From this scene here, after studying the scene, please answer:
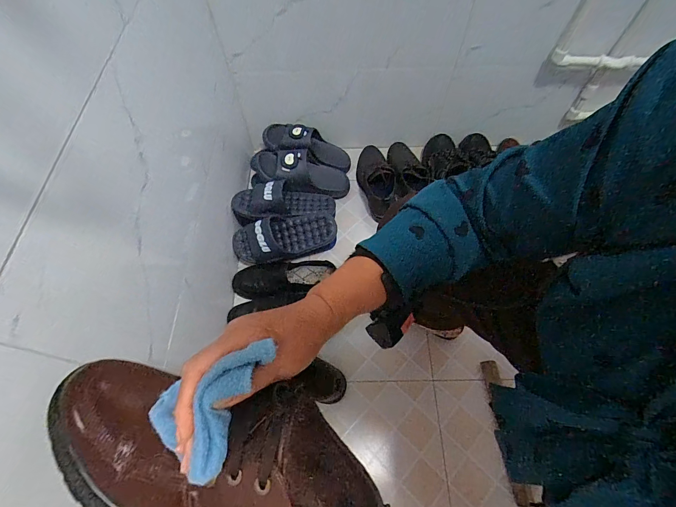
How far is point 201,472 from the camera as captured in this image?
0.218 m

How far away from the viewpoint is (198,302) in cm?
80.2

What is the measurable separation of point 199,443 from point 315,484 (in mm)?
97

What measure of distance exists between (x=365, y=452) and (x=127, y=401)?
0.590 metres

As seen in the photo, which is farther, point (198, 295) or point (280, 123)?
point (280, 123)

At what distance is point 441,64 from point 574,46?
1.025 ft

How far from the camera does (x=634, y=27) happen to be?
0.761m

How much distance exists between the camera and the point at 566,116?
3.226ft

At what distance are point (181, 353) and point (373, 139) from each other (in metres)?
0.911

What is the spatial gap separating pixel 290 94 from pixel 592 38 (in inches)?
30.51

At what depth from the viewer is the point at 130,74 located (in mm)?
860

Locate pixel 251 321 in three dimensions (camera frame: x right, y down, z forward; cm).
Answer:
(-6.9, 5.4, 26.4)

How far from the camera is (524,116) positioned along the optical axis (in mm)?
1007

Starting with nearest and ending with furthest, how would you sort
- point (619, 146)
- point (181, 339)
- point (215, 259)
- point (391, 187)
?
point (619, 146) → point (181, 339) → point (215, 259) → point (391, 187)

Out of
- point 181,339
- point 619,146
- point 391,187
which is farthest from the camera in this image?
point 391,187

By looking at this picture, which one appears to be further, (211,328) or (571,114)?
(571,114)

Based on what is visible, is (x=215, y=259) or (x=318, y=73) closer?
(x=215, y=259)

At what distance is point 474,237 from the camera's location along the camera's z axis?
343 mm

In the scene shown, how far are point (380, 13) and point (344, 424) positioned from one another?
0.944 m

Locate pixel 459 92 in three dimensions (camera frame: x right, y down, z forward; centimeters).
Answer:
(35.5, -46.9, 97.6)

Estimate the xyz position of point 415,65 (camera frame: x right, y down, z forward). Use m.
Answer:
(0.211, -0.513, 0.911)

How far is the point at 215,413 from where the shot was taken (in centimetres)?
23.4

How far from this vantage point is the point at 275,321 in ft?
0.890
